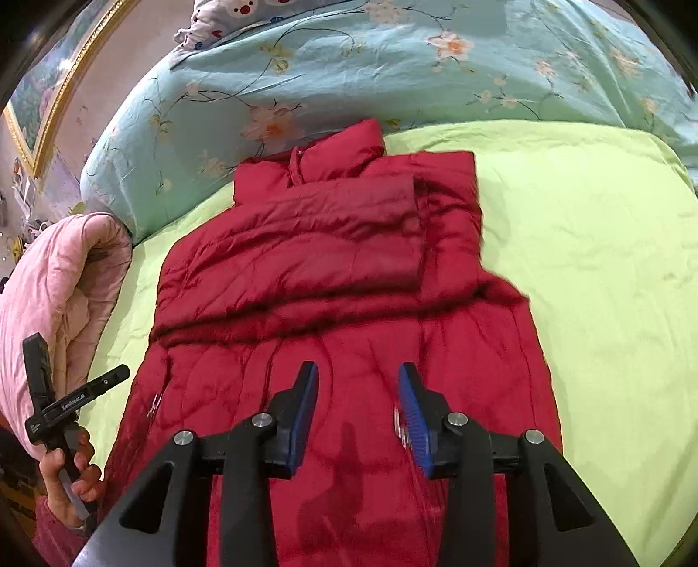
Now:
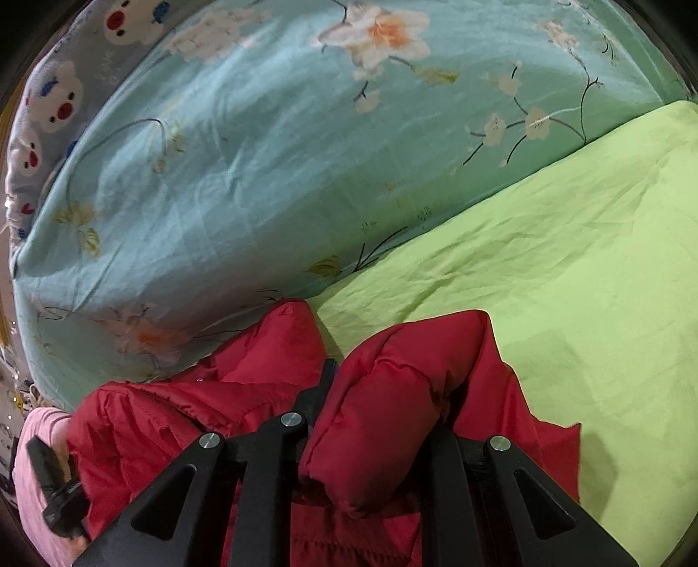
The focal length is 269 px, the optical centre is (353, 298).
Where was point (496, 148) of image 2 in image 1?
[485, 104]
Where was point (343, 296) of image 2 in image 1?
[398, 135]
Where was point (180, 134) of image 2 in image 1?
[361, 47]
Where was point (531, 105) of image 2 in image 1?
[508, 93]
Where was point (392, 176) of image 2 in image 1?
[436, 97]
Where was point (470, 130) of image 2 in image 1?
[474, 93]
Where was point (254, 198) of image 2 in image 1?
[382, 83]
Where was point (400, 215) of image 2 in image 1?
[434, 113]
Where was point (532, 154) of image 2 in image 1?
[502, 113]
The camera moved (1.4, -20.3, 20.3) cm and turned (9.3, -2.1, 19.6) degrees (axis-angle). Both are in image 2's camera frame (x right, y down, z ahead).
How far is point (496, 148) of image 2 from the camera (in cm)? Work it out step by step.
Match in image 1: (485, 104)
Lens distortion: too large to triangulate
Depth ~ 14.4 cm
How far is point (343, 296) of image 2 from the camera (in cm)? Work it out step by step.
Match in image 1: (398, 135)
Lens distortion: too large to triangulate
Depth ~ 19.7 cm
